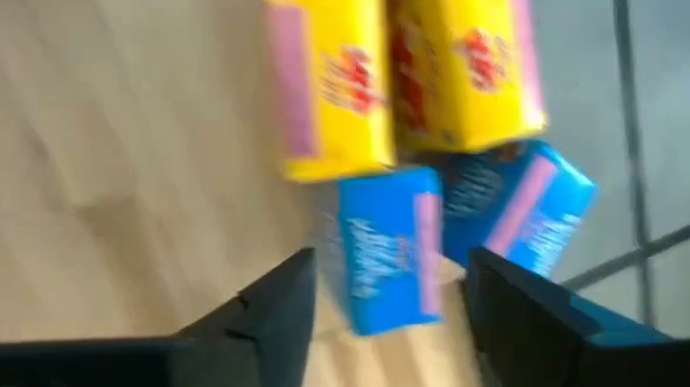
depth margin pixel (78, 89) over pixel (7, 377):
22.8cm
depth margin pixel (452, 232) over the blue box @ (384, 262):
2.6cm
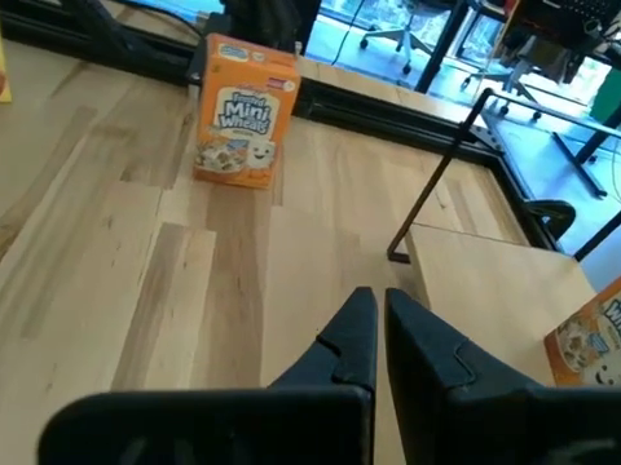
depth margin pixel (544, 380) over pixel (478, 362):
22.8cm
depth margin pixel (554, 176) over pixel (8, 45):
224.9cm
